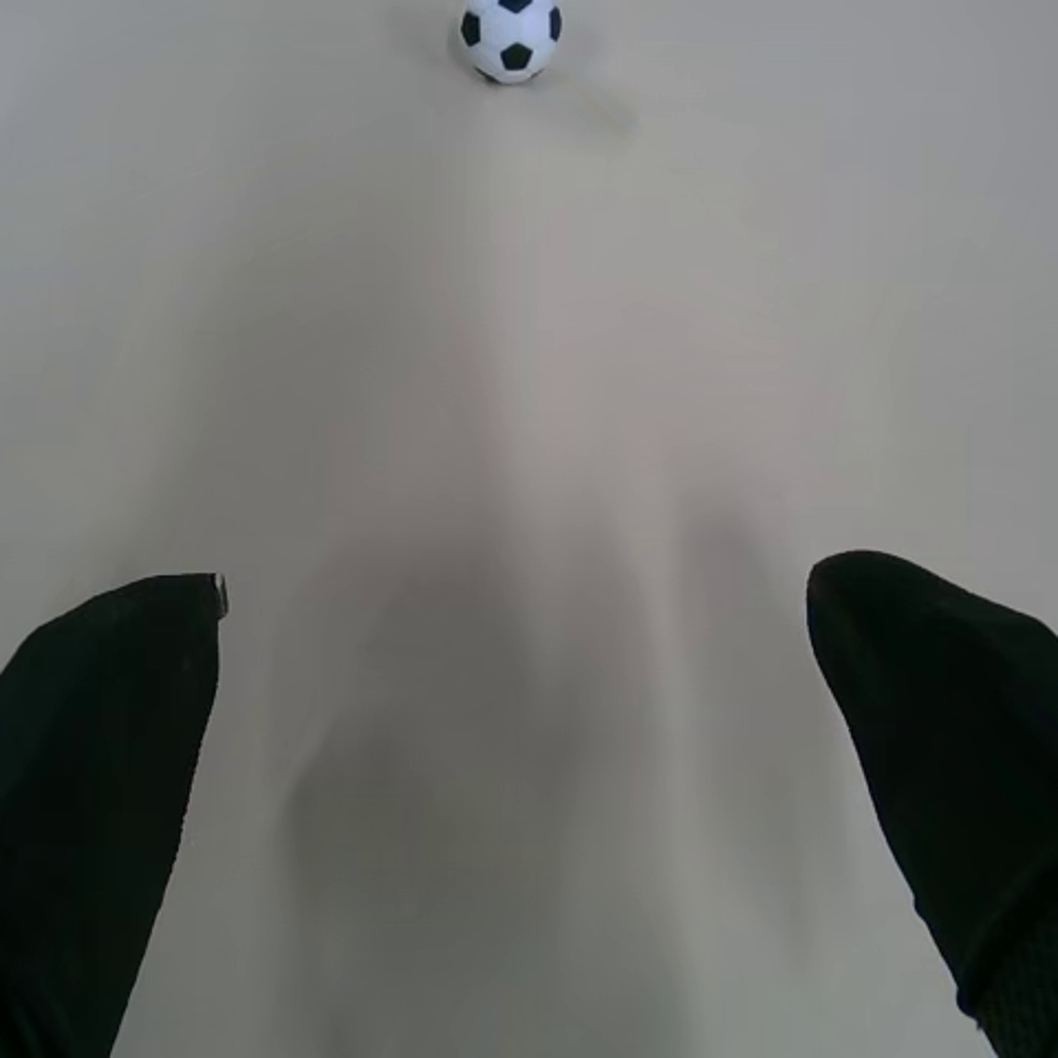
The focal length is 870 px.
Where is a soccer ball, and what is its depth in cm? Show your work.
Position in the image: (510, 38)
Edge pixels: (463, 41), (558, 41)
Size in pixels = 558 − 463 = 95 px
True size ≈ 2.0 cm
Depth = focal length × true size ÷ size in pixels = 870 × 2.0 ÷ 95 = 18.3 cm
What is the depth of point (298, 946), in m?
0.106
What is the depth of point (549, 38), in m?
0.179
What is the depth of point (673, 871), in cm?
11.7
